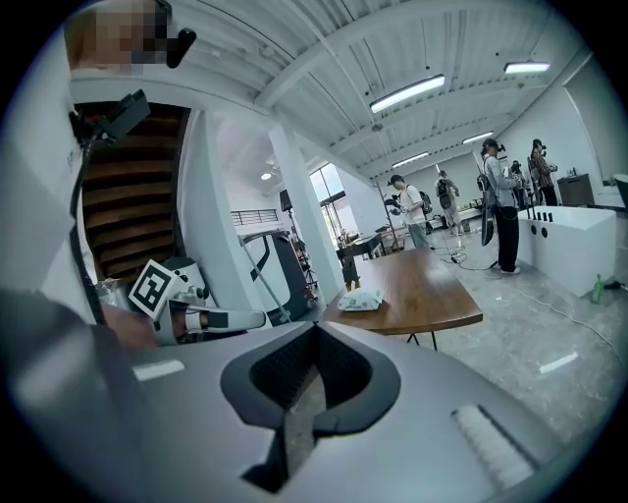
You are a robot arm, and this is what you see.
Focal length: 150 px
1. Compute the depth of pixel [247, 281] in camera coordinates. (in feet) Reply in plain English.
Maybe 3.4 feet.
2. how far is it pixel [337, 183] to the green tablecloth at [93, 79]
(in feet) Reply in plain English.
I can't see the green tablecloth here.
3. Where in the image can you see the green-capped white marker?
This image doesn't seem to have a green-capped white marker in it.
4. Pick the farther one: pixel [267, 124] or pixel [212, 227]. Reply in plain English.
That would be pixel [267, 124].
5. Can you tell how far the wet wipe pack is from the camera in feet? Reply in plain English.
I'd estimate 1.8 feet.
